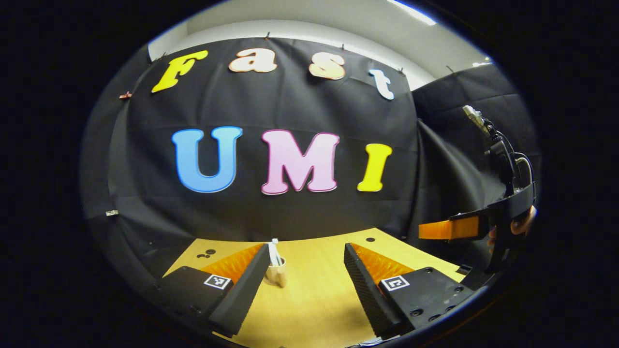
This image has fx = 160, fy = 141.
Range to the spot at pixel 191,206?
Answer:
The camera is 56.1 centimetres from the spot at pixel 191,206.
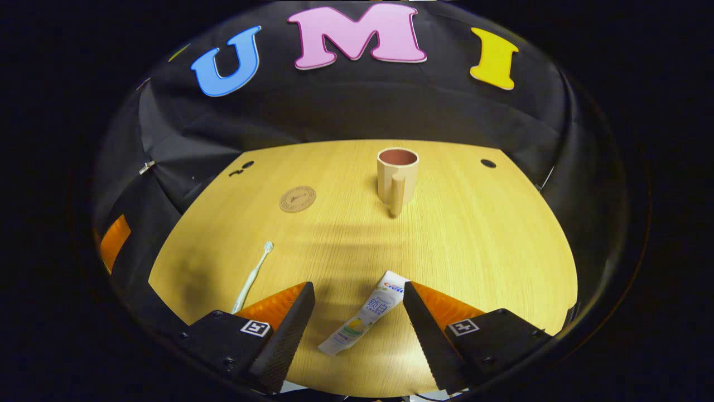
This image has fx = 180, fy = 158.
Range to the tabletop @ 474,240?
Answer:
The camera is 28.2 centimetres from the tabletop @ 474,240.
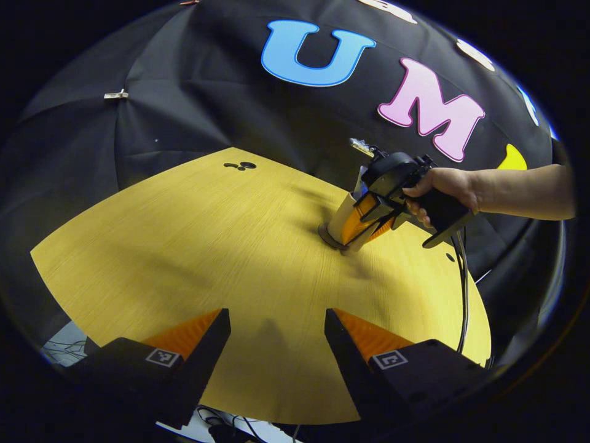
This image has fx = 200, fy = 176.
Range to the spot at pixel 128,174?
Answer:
The camera is 48.8 centimetres from the spot at pixel 128,174.
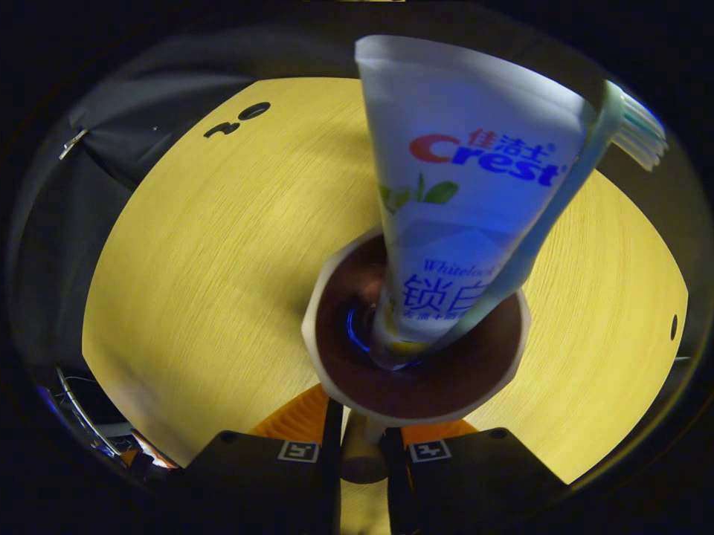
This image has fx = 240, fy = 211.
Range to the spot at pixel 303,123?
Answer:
The camera is 24.6 centimetres from the spot at pixel 303,123.
